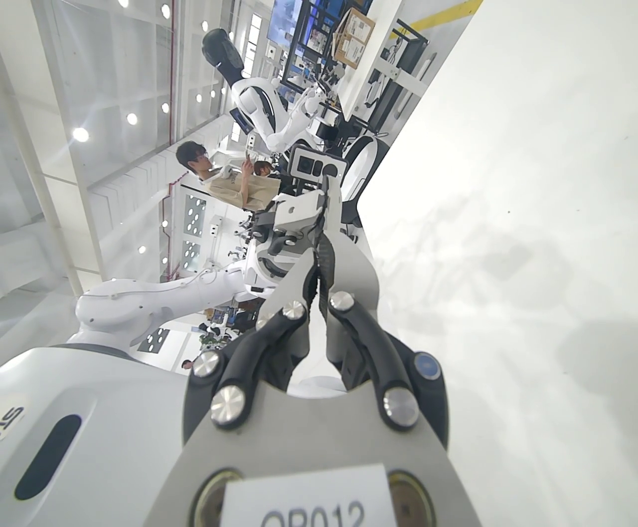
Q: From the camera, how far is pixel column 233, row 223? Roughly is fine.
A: 519 centimetres.
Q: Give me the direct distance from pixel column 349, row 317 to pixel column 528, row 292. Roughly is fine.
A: 20 centimetres.
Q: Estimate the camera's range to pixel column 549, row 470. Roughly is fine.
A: 15 centimetres.
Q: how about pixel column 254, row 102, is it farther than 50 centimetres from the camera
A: Yes.
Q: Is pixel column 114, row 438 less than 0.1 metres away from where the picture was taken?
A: No.
